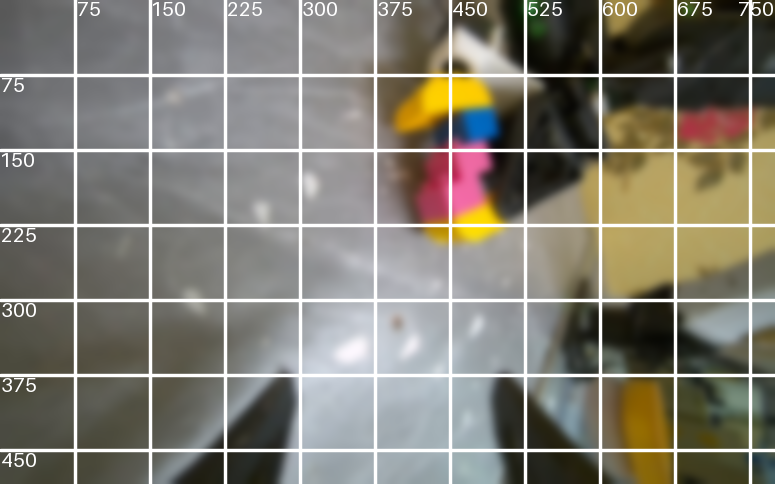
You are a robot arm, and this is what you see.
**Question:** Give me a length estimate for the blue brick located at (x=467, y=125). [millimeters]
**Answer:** 44 mm

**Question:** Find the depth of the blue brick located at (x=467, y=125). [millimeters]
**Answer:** 171 mm

